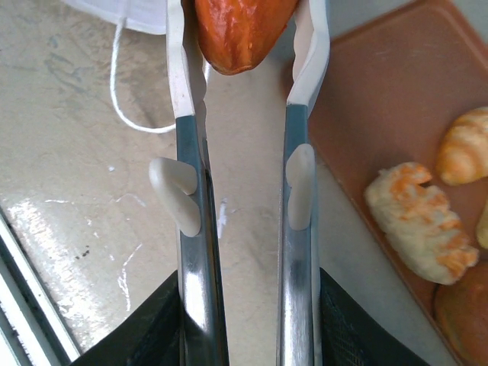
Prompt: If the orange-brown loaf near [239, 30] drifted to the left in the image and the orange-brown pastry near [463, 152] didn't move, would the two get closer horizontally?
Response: no

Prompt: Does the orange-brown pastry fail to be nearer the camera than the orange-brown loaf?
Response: yes

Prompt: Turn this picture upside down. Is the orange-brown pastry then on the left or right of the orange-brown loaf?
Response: left

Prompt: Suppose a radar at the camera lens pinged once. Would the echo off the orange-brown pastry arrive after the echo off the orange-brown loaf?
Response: yes

